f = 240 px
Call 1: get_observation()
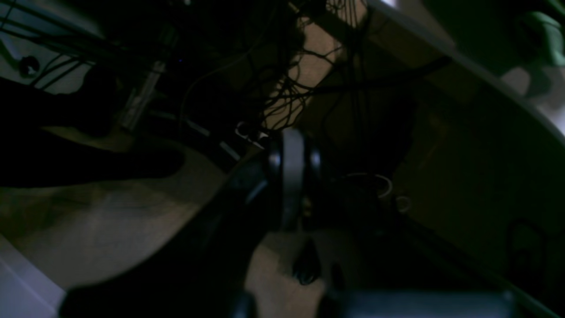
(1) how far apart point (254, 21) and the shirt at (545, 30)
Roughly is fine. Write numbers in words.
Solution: thirty-five inches
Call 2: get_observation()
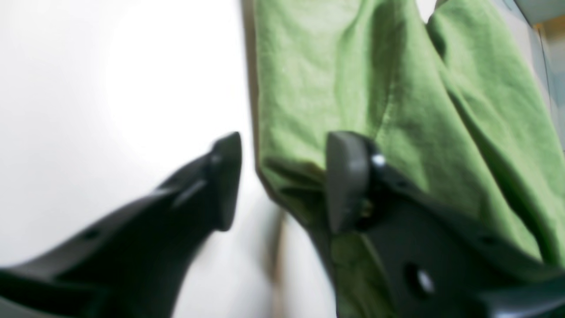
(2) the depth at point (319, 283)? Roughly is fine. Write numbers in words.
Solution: six inches
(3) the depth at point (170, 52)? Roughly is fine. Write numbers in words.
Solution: five inches
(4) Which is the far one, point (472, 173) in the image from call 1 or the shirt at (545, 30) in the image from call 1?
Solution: point (472, 173) in the image from call 1
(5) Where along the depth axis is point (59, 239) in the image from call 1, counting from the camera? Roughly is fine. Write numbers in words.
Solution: thirty-seven inches
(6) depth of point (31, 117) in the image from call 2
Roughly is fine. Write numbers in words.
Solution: four inches
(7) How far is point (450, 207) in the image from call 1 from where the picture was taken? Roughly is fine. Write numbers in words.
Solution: thirty-three inches
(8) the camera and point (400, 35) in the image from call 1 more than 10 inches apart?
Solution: yes
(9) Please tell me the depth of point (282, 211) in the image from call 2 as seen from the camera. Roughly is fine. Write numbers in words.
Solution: six inches
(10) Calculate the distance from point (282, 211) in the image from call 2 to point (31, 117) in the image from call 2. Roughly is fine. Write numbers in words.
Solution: five inches
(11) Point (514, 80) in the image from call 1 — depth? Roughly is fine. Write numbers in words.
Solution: five inches
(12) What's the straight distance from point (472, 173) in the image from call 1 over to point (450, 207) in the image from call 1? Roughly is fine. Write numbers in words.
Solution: five inches
